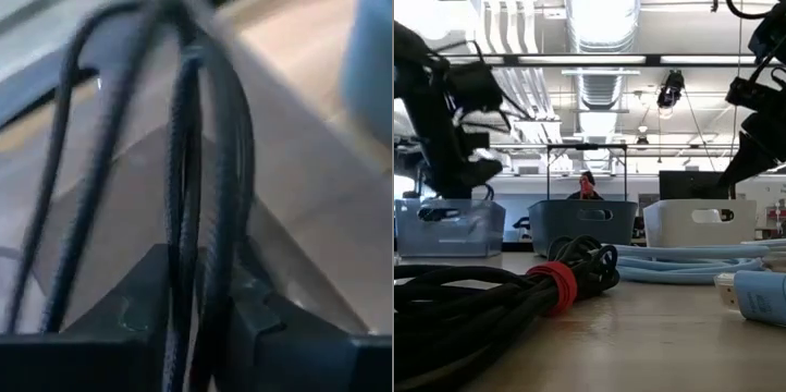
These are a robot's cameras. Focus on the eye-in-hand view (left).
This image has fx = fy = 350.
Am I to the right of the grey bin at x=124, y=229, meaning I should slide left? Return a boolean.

True

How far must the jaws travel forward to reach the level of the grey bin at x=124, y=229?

0.084 meters.

